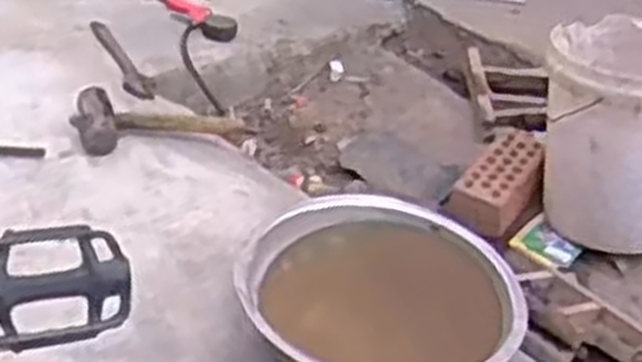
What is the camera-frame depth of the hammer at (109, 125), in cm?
178.2
